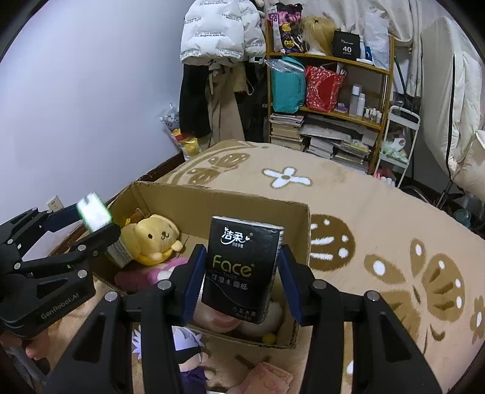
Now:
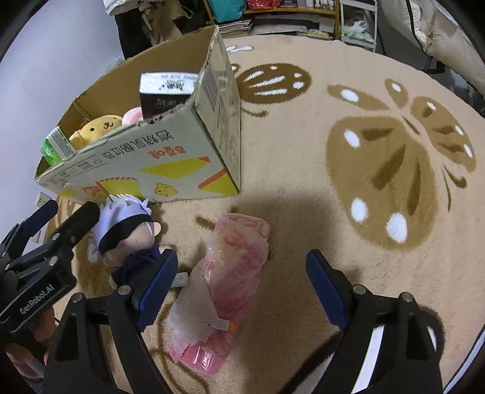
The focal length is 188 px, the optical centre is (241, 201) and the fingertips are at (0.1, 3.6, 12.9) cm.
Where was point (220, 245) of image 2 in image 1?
[258, 386]
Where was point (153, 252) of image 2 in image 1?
[199, 373]
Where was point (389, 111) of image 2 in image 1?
[405, 282]
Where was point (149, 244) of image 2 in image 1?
[195, 367]
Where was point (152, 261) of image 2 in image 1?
[197, 380]
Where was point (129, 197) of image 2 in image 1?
[186, 330]
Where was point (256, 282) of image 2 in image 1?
out of view
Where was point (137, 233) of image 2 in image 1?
[190, 360]
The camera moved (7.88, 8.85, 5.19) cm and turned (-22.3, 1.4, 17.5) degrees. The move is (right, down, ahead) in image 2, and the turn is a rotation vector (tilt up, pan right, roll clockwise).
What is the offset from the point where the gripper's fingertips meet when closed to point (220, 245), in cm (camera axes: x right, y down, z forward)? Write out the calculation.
Match in image 1: (258, 386)
Lens distortion: too large to triangulate
Estimated depth: about 13.3 cm
Right of the camera = (x - centre x) * depth / focal length = (220 - 241) * 13.3 / 188 = -1.5 cm
Down from the camera = (y - centre y) * depth / focal length = (245 - 201) * 13.3 / 188 = 3.1 cm
From the fingertips = (right, down, depth) - fingertips = (-1.5, 3.1, 13.3) - (0.1, 3.6, 12.9) = (-1.6, -0.5, 0.4) cm
Between the fingers? yes
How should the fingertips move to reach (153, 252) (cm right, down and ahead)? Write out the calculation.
Match in image 1: (199, 373)
Lens distortion: too large to triangulate
Estimated depth: about 15.1 cm
Right of the camera: about -8.0 cm
Down from the camera: about 4.6 cm
From the fingertips = (right, down, depth) - fingertips = (-8.0, 4.6, 15.1) - (0.1, 3.6, 12.9) = (-8.1, 1.0, 2.2) cm
Between the fingers? no
